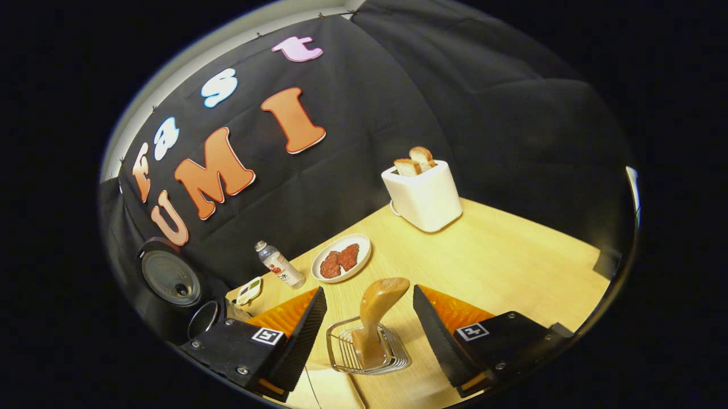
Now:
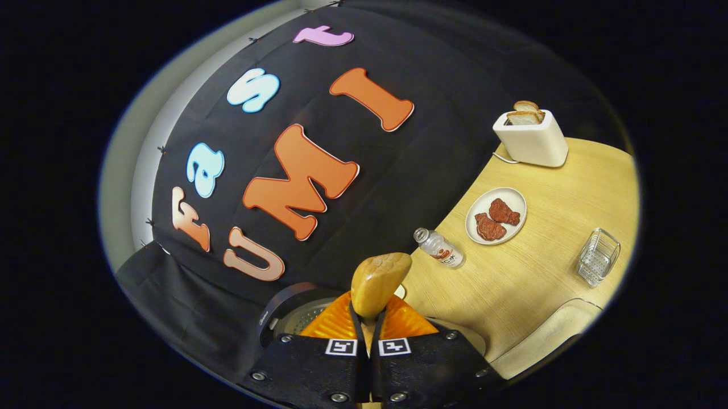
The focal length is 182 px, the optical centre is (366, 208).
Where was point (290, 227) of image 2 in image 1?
[197, 206]
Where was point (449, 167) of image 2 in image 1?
[336, 199]
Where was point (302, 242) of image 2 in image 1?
[202, 221]
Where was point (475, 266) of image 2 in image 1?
[304, 292]
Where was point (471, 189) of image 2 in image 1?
[351, 227]
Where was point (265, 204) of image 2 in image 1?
[187, 181]
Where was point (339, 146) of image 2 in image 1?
[247, 154]
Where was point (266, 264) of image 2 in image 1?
[176, 230]
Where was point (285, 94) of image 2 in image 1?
[234, 98]
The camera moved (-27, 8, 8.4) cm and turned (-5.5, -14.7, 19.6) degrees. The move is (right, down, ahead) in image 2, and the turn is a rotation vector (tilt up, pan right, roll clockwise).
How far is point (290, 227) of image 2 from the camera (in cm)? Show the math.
In image 1: (197, 206)
Lens distortion: too large to triangulate
Depth by eye: about 61.7 cm
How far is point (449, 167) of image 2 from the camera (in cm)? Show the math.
In image 1: (336, 199)
Lens distortion: too large to triangulate
Depth by eye: about 61.9 cm
